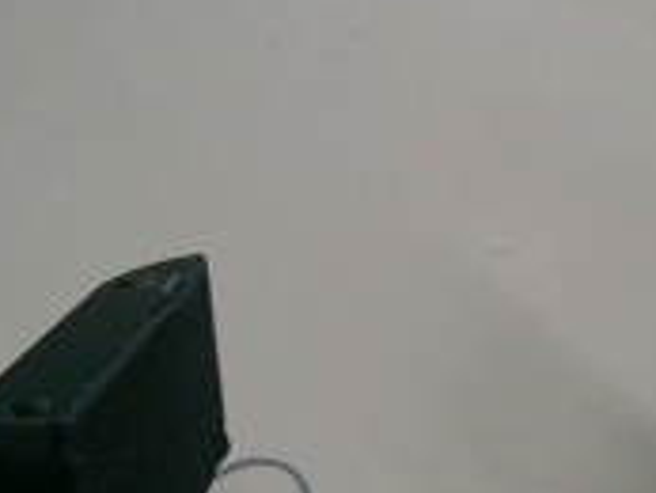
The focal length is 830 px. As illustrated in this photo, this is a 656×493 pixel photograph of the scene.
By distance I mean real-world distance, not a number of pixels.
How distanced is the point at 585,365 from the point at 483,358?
0.064 feet

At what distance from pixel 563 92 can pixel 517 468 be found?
90 millimetres

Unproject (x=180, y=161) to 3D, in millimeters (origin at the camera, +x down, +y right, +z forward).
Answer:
(-21, -36, 220)

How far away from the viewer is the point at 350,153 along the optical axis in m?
0.20

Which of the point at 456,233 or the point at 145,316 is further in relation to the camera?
the point at 456,233

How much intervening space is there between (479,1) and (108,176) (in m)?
0.11

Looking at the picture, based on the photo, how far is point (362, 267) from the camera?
0.18 metres

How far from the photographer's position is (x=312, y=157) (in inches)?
7.99

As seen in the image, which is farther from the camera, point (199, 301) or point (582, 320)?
point (582, 320)

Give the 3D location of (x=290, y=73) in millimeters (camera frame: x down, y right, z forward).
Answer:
(-45, -9, 225)

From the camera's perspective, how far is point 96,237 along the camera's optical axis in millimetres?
215

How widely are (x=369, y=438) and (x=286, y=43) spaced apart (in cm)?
12.2

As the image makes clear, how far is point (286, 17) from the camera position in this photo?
0.24 meters

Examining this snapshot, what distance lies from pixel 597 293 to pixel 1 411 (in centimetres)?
11.2

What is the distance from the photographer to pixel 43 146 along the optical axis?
0.25m

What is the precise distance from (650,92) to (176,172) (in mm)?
117

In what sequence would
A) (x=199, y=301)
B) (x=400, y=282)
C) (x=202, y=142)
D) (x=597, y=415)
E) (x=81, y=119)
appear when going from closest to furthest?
(x=199, y=301), (x=597, y=415), (x=400, y=282), (x=202, y=142), (x=81, y=119)

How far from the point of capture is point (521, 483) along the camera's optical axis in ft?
0.45

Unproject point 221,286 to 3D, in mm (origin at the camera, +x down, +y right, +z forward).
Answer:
(9, -23, 190)

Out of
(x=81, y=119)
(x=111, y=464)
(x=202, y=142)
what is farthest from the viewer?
(x=81, y=119)

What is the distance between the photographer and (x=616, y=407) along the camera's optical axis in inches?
5.41

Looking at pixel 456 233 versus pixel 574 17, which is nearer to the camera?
pixel 456 233

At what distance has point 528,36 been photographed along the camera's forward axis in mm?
201
